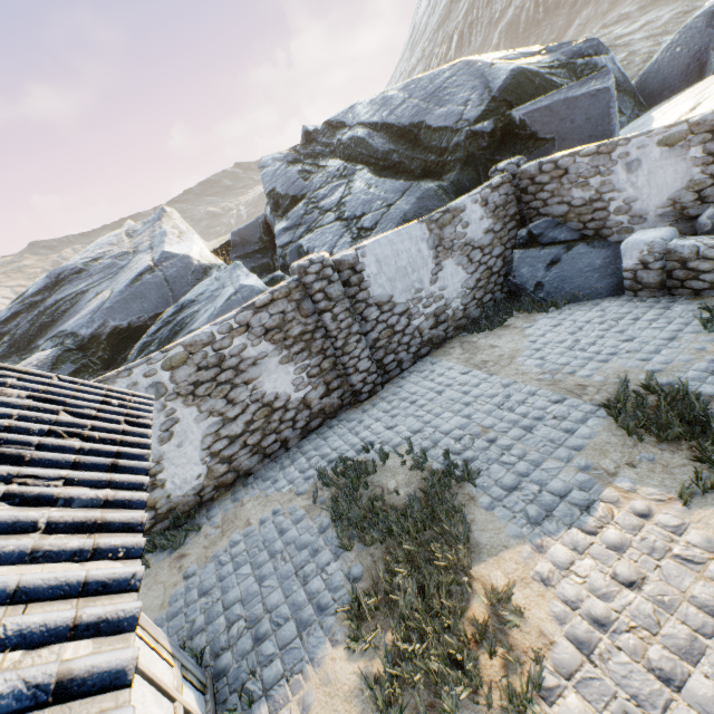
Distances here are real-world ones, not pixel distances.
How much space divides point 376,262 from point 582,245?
4.95 metres

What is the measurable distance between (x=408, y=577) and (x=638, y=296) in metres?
7.25

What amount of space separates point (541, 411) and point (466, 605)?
3142 millimetres

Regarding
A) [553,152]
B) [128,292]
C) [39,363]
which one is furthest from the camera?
[128,292]

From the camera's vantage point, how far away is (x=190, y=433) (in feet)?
21.1

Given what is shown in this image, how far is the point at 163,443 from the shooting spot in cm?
625

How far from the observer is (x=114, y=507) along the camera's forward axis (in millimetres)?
1822

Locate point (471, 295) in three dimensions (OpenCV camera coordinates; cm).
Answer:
(288, -156, 898)

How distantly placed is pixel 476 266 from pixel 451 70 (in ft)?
29.5

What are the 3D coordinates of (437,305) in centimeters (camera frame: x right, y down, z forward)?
(193, -124, 854)

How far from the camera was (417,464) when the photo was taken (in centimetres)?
545

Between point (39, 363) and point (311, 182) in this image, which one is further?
point (311, 182)

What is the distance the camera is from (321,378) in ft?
24.5

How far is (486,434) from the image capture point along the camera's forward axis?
5617mm

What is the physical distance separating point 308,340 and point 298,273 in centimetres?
132

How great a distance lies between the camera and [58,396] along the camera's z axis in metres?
2.83

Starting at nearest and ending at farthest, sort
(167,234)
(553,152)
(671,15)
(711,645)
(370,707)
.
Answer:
1. (711,645)
2. (370,707)
3. (553,152)
4. (167,234)
5. (671,15)

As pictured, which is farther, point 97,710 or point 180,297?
point 180,297

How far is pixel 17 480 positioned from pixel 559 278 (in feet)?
31.6

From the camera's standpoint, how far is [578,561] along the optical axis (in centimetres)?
359

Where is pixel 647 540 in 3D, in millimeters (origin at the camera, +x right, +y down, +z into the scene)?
(2867, 1810, 3521)

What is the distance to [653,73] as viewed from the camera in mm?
12898

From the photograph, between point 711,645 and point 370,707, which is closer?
point 711,645
